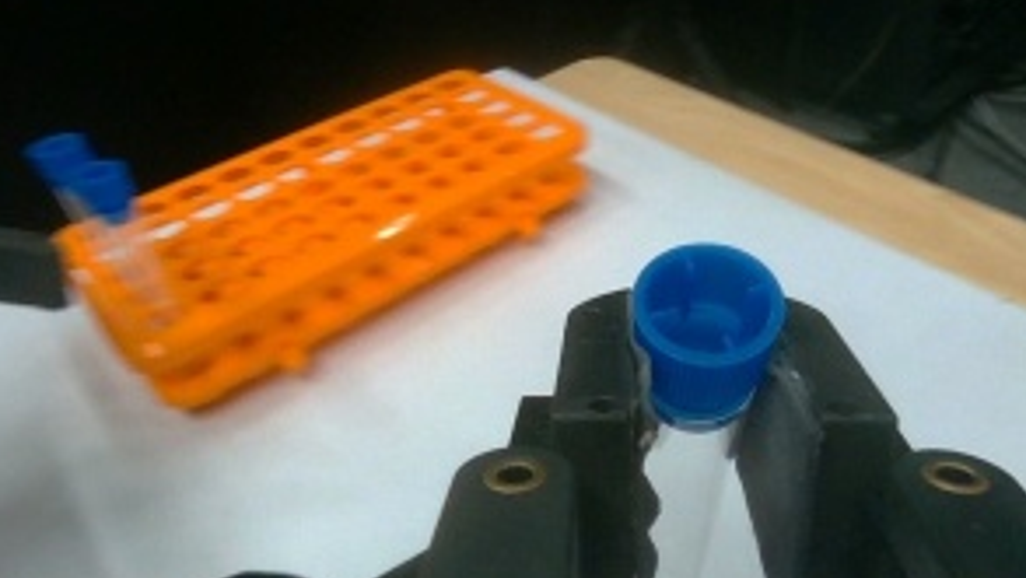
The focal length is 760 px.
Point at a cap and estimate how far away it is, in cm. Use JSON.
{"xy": [709, 327], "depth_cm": 9.1}
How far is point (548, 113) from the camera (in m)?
0.421
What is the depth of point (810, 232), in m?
0.405
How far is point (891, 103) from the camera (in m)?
1.513
